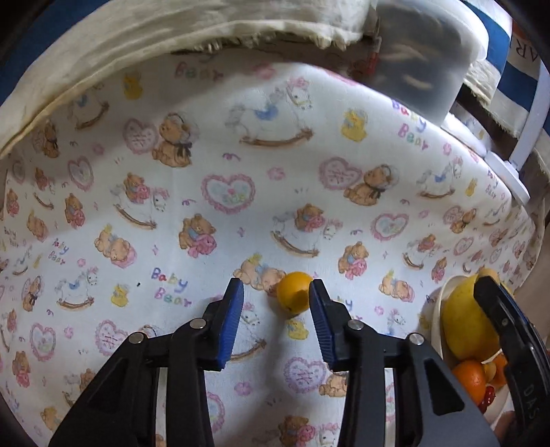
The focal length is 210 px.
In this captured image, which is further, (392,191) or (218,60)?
(392,191)

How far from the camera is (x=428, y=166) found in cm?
11.5

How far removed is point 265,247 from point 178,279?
0.235 feet

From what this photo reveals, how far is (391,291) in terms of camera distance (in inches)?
6.96

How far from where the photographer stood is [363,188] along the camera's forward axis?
13.4 centimetres

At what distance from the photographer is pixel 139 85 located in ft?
0.269

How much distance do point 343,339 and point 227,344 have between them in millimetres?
44

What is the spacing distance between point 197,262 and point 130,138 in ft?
0.340

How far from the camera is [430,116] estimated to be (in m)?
0.105

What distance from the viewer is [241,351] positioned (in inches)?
4.64

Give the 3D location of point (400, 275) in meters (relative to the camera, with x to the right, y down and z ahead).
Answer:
(0.130, 0.047, 0.186)

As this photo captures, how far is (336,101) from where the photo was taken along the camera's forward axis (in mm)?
94

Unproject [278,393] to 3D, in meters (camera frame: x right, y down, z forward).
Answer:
(0.003, 0.101, 0.102)

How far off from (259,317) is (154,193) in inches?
4.57

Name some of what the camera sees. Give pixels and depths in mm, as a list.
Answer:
- small orange fruit [294, 292]: 134 mm

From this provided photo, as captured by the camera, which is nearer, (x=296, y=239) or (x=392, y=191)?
(x=392, y=191)

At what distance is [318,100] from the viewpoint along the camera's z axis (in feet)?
0.309

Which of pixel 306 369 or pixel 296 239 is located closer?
pixel 306 369
